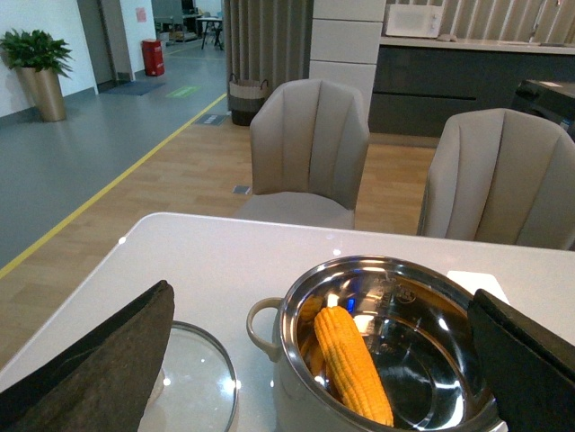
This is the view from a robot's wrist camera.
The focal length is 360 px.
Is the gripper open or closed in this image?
The gripper is open.

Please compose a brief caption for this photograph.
Corn in a metal pot on a white table

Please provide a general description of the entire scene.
A white table holds a metal pot containing an ear of corn, with a round transparent lid lying to its left. Two beige upholstered chairs stand behind the table, and dark gripper fingers extend into view from both lower sides. The background shows wood-look and grey flooring divided by a yellow line, along with cabinets, a curtain and a potted plant.

how far away is the lid at 194,377 from the camera in this shot
Answer in m. Format: JSON
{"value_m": 0.475}

